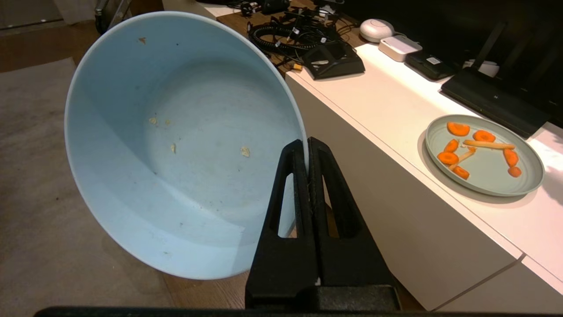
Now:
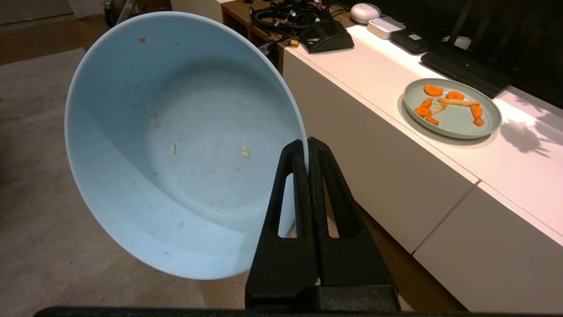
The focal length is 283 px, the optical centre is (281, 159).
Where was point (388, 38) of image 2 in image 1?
[402, 60]
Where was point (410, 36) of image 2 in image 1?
[428, 59]
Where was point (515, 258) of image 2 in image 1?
out of view
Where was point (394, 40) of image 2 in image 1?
[410, 63]
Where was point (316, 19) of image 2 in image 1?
[322, 39]
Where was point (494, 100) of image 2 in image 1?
[529, 140]
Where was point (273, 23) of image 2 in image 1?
[274, 44]
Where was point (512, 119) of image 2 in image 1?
[553, 167]
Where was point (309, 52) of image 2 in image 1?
[314, 78]
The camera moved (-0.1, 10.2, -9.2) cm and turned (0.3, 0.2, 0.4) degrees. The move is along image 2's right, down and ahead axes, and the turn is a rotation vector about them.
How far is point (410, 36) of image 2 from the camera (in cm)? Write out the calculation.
In image 1: (428, 59)
Lens distortion: small
Corrected for the turn = (428, 59) rotated by (-0.3, -0.2, -0.4) degrees = (426, 60)
Parallax in y = 60 - 36 = 24 px
Pixels from centre = 60 - 159 = -99 px
Depth = (focal length × move down - pixels from centre × move ahead) / parallax = (283 × 10.2 - (-99) × (-9.2)) / 24 = (2886.6 - 910.8) / 24 = 1975.8 / 24 = 82.3 cm
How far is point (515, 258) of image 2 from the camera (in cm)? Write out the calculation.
In image 1: out of view, so can't triangulate
Depth by eye ≈ 49.1 cm
